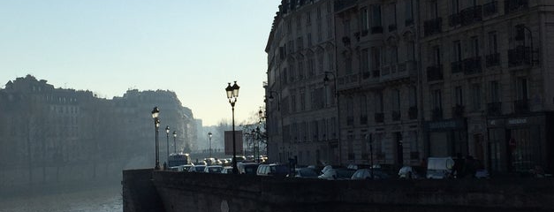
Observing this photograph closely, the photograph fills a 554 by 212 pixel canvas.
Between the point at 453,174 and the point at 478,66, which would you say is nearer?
the point at 453,174

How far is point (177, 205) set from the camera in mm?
64194

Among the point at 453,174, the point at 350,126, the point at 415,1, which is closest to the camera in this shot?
the point at 453,174

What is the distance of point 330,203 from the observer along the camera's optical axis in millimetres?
34829

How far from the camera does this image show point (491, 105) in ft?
184

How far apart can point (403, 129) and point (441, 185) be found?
1482 inches

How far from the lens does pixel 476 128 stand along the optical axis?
58395 mm

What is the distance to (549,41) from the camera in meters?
50.6

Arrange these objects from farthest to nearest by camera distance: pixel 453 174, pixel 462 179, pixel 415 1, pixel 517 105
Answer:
1. pixel 415 1
2. pixel 517 105
3. pixel 453 174
4. pixel 462 179

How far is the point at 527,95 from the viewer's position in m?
53.0

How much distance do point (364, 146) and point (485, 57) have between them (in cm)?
1928

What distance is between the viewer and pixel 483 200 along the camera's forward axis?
28.3 m

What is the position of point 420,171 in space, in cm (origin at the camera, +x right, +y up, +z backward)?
(752, -346, -5378)

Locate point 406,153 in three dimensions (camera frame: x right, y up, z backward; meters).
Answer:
(8.56, -3.11, -67.46)

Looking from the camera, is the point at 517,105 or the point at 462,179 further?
the point at 517,105

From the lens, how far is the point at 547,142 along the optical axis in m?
50.9

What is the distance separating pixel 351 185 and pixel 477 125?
84.2 ft

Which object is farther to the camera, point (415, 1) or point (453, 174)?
point (415, 1)

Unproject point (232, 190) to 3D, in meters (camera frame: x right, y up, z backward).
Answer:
(-2.05, -3.92, -47.59)

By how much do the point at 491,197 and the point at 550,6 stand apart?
24758 millimetres

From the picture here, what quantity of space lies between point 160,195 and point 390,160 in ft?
52.5

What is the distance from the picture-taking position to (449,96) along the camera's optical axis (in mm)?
61092

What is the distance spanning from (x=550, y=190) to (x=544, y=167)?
83.5ft
